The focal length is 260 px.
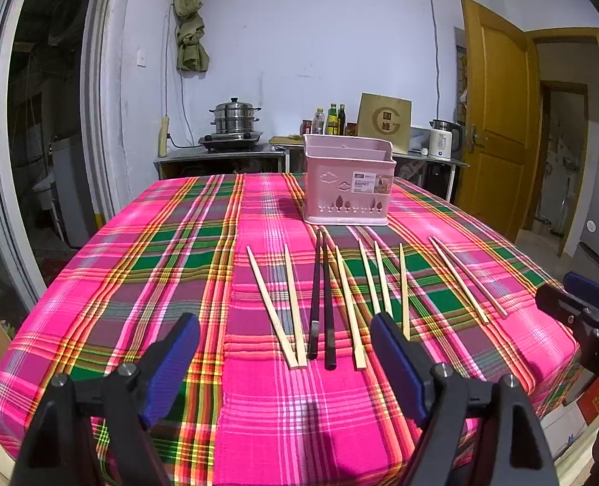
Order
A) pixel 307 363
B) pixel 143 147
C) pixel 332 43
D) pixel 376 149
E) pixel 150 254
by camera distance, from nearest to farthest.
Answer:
1. pixel 307 363
2. pixel 150 254
3. pixel 376 149
4. pixel 143 147
5. pixel 332 43

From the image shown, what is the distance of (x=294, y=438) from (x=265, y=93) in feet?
6.004

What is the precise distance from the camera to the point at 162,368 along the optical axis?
70mm

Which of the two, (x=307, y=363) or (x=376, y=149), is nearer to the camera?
(x=307, y=363)

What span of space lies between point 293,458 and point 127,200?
133.0 centimetres

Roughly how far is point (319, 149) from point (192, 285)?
0.292 m

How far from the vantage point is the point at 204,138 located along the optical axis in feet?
4.202

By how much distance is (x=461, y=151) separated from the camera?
131.6 centimetres

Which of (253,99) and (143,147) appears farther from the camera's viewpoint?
(253,99)

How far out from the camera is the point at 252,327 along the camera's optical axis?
21.7 centimetres

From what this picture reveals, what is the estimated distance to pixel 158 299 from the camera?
0.238 m

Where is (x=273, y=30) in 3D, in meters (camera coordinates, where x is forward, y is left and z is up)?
(1.334, 0.152, 1.445)

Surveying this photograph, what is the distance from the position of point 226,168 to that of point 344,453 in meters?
1.511

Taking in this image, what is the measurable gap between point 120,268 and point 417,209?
553 millimetres

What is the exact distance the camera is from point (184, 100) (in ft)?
4.794

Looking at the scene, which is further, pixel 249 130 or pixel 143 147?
pixel 249 130

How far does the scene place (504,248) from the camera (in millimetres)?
367

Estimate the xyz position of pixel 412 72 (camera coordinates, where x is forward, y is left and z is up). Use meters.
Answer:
(1.456, -0.831, 1.218)

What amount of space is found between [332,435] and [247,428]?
0.177ft

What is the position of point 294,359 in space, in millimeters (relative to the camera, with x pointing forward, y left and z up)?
(185, 3, -88)

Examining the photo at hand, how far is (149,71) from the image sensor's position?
100.5cm

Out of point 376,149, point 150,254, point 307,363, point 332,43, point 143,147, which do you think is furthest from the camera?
point 332,43

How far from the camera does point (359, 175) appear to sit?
391 millimetres
